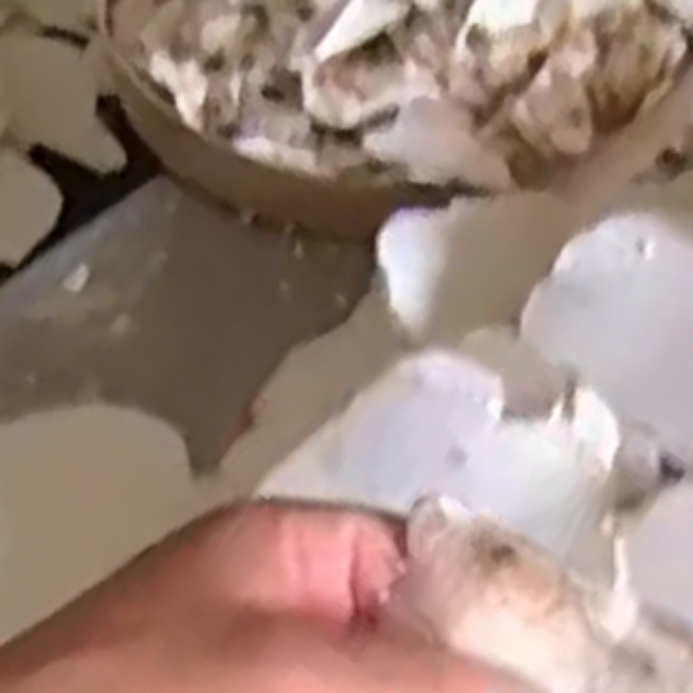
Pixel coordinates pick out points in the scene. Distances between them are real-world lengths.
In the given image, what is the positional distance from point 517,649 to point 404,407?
0.658 ft

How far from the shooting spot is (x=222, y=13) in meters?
0.76

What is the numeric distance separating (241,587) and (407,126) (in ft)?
1.41

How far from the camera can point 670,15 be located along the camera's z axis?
0.77 metres

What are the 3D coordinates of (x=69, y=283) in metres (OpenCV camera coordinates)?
(-0.122, -0.027, 0.711)

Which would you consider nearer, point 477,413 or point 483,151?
point 477,413

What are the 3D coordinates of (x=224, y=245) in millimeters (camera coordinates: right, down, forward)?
(-56, -46, 742)

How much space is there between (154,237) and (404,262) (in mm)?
169

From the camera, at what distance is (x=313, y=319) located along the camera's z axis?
0.71 m

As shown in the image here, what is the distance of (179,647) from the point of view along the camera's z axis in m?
0.29

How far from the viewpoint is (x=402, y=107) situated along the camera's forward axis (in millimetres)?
714

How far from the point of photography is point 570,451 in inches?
19.68

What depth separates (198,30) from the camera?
762mm

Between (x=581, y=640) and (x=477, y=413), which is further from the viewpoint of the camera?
(x=477, y=413)

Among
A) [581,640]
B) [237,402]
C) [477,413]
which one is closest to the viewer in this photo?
[581,640]

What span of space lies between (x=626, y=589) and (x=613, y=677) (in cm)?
15.0

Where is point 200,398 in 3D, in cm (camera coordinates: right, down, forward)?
(-6.0, 2.2, 65.7)

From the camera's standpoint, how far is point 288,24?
734mm

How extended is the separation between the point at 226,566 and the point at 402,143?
16.63 inches

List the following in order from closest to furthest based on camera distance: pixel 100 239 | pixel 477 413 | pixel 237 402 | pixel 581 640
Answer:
pixel 581 640
pixel 477 413
pixel 237 402
pixel 100 239

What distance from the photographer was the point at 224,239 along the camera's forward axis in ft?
2.44

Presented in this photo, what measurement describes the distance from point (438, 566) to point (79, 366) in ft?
1.22

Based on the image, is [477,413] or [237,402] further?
[237,402]
